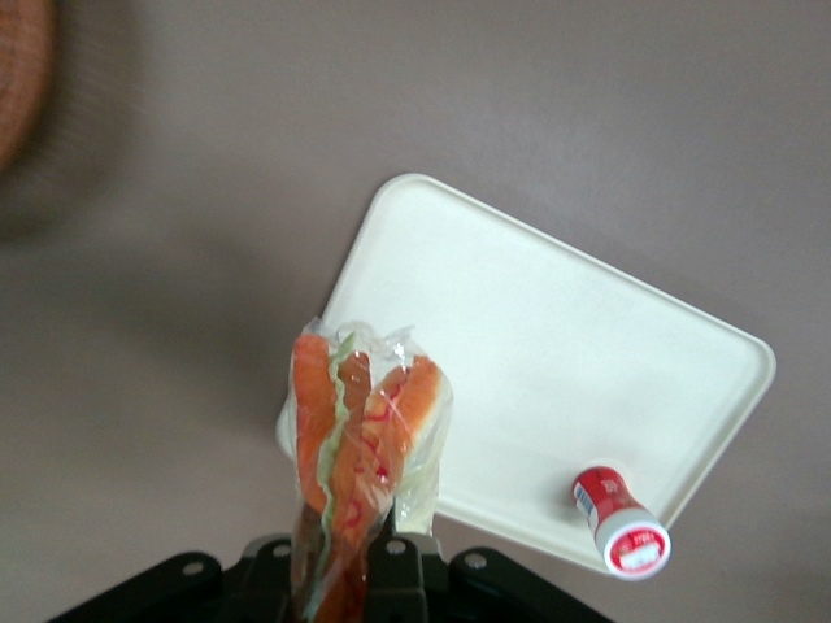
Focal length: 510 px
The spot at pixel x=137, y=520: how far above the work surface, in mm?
about 0 mm
